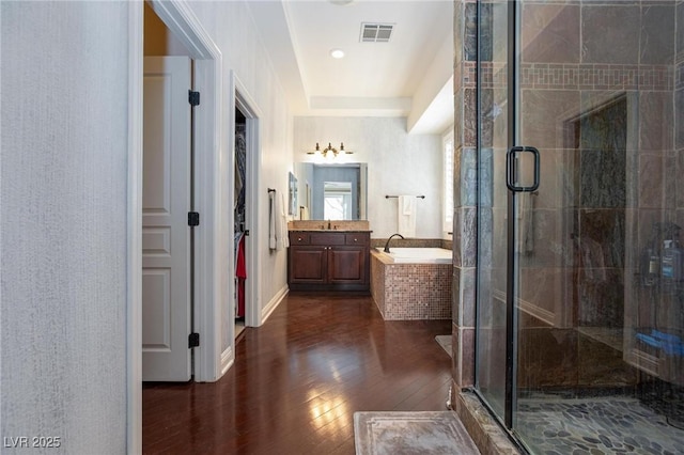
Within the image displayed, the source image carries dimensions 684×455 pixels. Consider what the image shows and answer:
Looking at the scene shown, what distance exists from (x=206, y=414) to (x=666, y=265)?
94.8 inches

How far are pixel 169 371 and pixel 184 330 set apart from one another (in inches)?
10.3

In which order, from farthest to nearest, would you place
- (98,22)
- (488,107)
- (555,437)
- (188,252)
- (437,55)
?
(437,55) → (188,252) → (488,107) → (555,437) → (98,22)

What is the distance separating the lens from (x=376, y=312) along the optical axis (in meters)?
3.64

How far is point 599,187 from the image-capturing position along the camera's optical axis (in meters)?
1.86

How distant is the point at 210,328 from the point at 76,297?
3.51 ft

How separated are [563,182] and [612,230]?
38cm

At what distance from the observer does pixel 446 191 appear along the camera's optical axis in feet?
16.8

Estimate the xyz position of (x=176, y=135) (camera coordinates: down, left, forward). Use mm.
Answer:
(-536, 958, 1963)

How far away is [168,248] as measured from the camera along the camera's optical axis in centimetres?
197

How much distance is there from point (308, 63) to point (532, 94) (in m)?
3.00

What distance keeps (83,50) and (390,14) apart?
9.10 ft

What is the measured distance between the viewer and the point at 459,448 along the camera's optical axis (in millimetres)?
1392

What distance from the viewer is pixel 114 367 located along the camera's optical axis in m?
1.16

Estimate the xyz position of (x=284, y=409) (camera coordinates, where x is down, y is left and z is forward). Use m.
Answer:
(0.91, 0.29, 1.69)

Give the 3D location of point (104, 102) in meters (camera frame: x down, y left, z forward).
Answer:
(-0.41, 0.78, 1.11)

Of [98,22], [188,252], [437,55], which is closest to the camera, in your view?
[98,22]

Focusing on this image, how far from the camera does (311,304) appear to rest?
12.9ft

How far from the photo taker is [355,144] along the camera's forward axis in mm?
5281

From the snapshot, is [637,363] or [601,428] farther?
[637,363]

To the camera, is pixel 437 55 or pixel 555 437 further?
pixel 437 55

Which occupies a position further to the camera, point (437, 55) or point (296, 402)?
point (437, 55)

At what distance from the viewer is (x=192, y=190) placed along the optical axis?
2008 mm
